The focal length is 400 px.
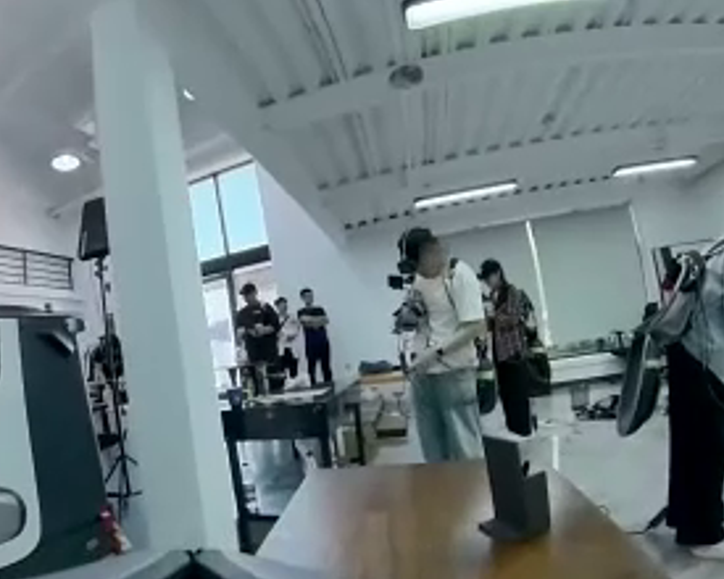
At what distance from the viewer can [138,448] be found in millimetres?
1055

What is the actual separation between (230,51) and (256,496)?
2.600 meters

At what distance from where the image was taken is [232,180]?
5828mm

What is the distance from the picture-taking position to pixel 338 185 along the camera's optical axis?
4.686 m

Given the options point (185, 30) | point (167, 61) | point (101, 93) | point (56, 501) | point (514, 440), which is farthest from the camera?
point (185, 30)

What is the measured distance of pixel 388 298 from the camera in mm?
5500

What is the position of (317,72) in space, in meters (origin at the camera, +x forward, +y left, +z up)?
(2.698, 0.219, 1.493)

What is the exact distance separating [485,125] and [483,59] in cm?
128.0

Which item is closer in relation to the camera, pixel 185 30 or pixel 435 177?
pixel 185 30

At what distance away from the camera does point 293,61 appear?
2521 mm

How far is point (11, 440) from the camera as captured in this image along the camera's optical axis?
775mm

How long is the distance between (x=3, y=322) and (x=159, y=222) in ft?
1.938

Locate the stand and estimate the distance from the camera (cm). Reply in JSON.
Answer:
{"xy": [517, 480], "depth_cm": 61.2}

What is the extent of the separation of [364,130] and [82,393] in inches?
127.72

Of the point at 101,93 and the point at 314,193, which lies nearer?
the point at 101,93

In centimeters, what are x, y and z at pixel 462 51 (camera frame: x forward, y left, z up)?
(265.8, -73.7, 154.5)

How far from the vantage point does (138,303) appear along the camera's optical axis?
1.105 meters

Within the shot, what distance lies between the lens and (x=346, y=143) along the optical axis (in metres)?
3.823
